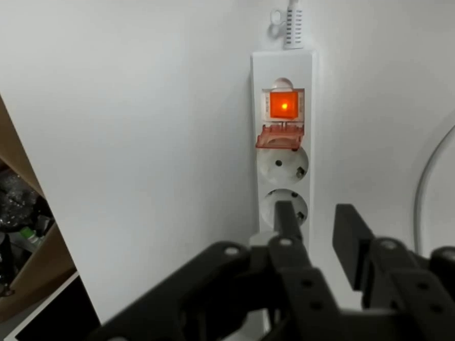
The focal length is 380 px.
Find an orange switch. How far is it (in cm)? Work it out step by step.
Location: (283, 99)
Edges: (270, 105), (297, 105)
Size in the image = 297 - 270 = 27 px
Physical size ≈ 2.0 cm
Distance = focal length * physical size / size in the image = 380 * 2.0 / 27 = 28.1 cm
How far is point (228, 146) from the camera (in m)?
0.346
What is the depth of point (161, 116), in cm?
35.1
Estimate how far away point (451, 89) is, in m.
0.285
